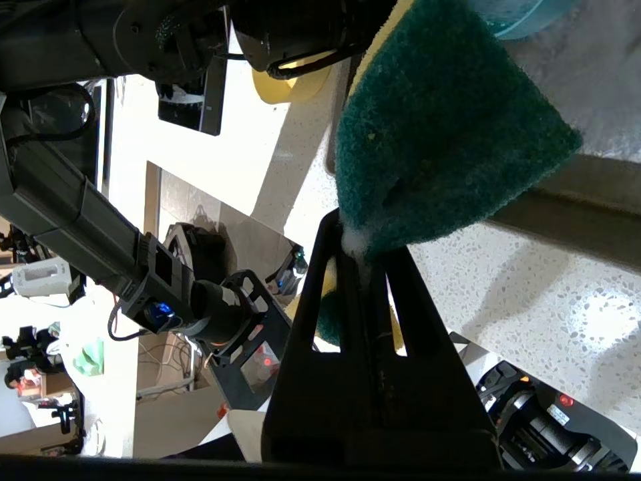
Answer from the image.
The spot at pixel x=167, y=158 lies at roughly 920 mm from the camera.
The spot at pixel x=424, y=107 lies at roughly 94 mm from the camera.
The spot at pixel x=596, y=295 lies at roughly 286 mm from the camera.
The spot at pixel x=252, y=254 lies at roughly 2350 mm from the camera.
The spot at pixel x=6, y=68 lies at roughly 303 mm from the camera.
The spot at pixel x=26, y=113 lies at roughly 347 mm from the camera.
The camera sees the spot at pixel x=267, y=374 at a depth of 614 mm.
